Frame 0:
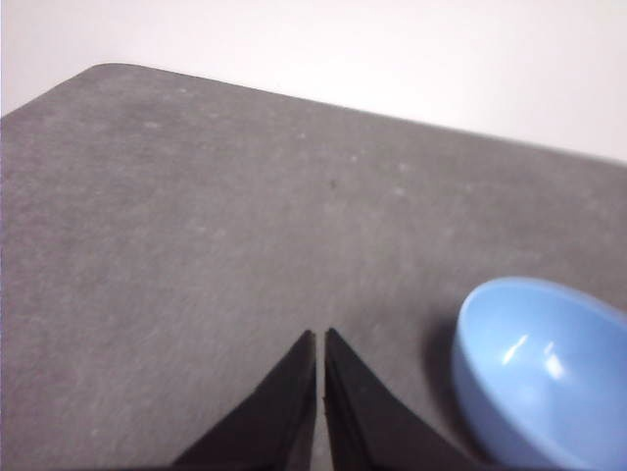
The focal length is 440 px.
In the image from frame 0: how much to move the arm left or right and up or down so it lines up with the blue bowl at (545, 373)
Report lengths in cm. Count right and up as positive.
14.8, -11.9

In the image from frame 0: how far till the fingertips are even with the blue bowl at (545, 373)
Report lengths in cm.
14.2

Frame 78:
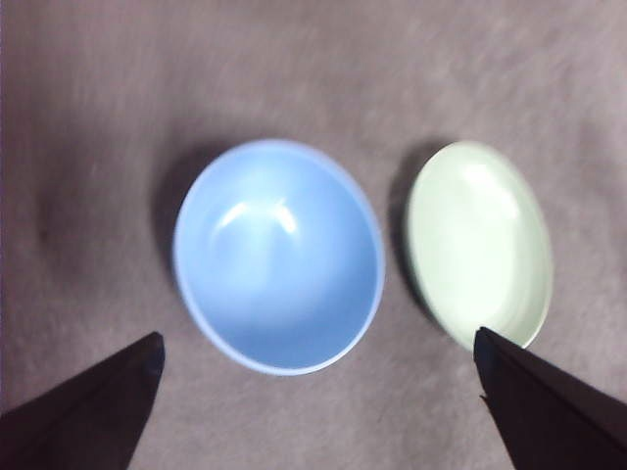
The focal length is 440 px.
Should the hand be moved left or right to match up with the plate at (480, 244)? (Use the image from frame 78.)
right

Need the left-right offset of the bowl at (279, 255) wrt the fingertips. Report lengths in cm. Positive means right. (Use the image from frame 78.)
-3.0

